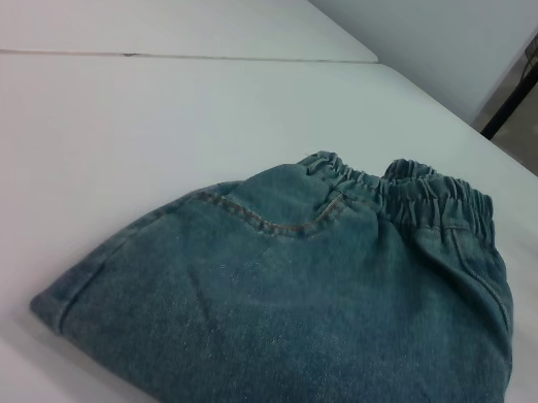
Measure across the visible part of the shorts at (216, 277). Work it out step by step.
Physical span ≈ 24.5 cm
Endpoints: (60, 277), (506, 277)
Apparent span = 506 - 60 = 446 px
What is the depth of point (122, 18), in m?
0.564
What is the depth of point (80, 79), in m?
0.441
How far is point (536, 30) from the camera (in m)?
0.840
